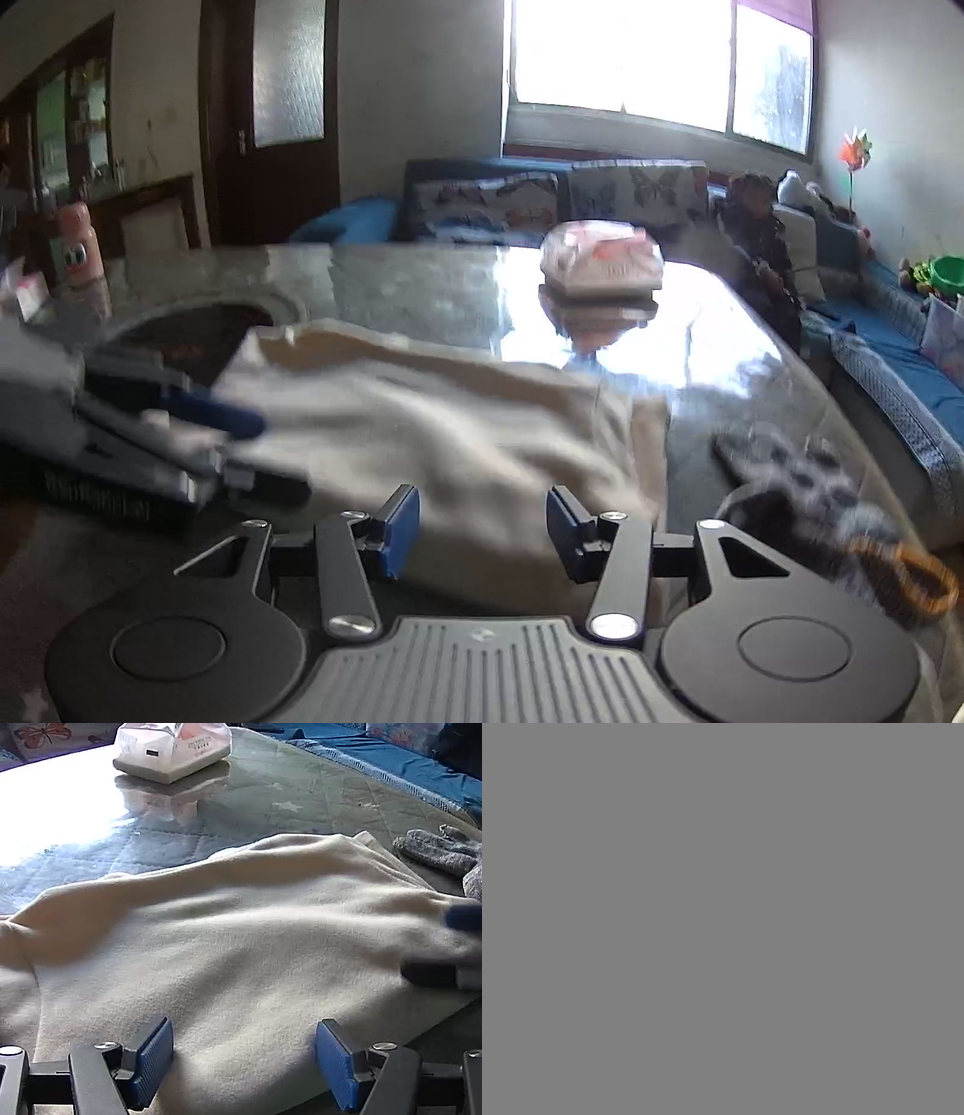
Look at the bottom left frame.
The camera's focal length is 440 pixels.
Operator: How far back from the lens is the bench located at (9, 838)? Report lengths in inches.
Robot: Roughly 12.8in.
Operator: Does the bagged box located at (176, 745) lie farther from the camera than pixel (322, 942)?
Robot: Yes.
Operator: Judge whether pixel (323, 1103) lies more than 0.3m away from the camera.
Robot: No.
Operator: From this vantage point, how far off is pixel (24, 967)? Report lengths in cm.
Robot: Roughly 18.5cm.
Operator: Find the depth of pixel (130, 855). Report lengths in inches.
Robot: Roughly 12.3in.
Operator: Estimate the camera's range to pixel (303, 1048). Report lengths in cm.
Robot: Roughly 16.0cm.
